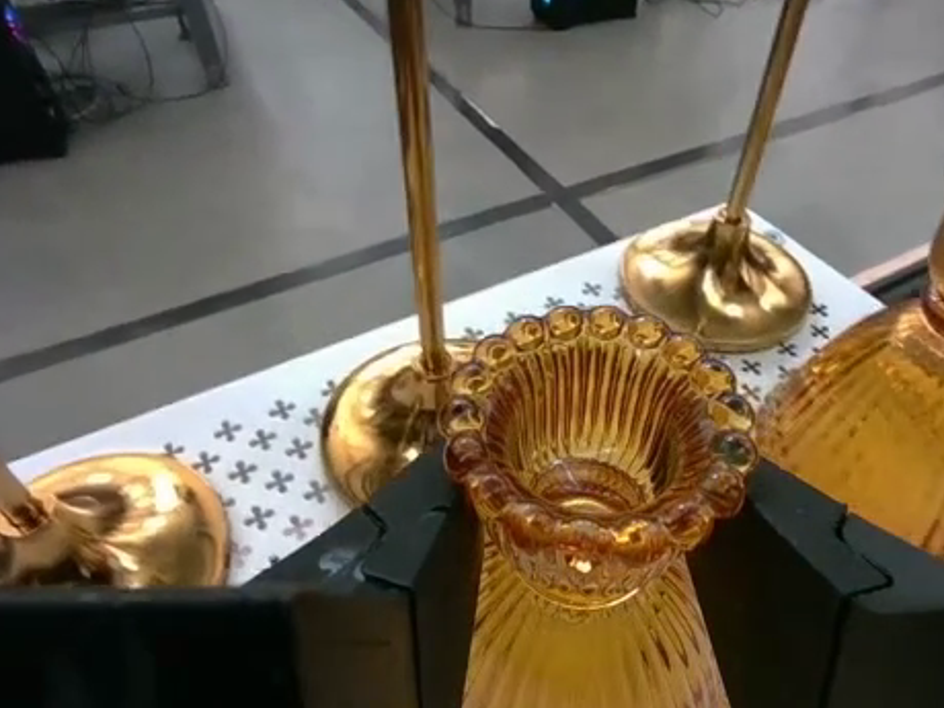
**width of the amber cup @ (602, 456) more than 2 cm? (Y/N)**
Y

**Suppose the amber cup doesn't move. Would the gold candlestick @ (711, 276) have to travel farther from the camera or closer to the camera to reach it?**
Closer

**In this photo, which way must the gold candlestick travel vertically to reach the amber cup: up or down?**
Down

